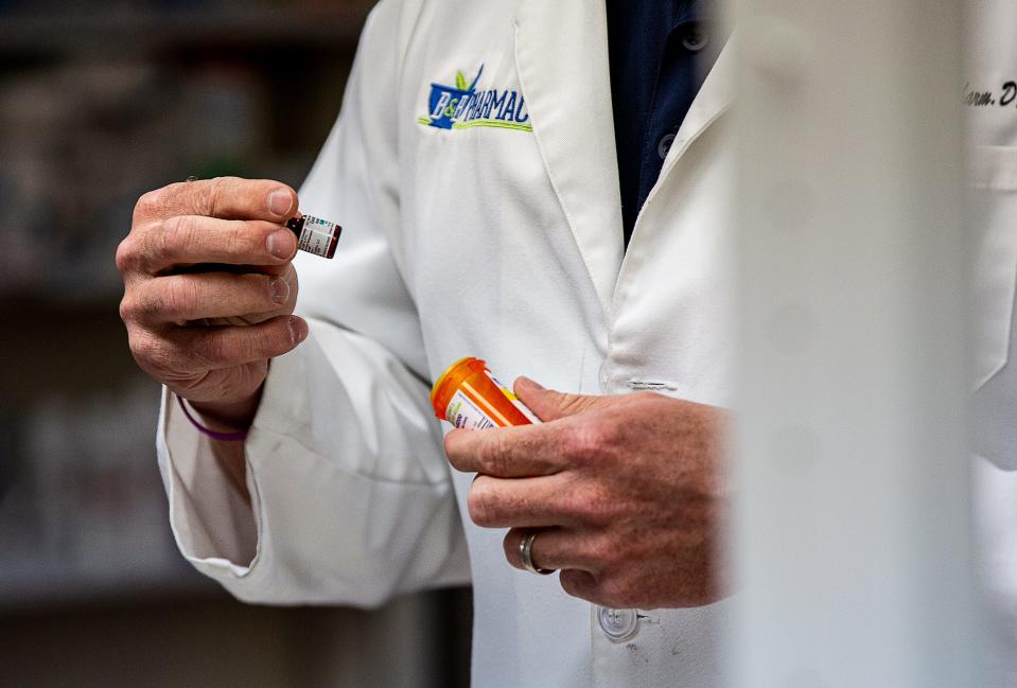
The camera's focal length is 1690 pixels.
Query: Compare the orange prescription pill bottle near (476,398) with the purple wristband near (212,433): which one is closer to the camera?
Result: The orange prescription pill bottle.
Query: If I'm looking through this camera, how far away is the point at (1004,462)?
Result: Roughly 69.9 centimeters.
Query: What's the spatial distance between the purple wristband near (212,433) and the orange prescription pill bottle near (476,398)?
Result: Roughly 19.4 centimeters.
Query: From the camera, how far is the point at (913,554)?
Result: Roughly 43.1 centimeters.
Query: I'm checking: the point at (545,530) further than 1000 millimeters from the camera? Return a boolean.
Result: False
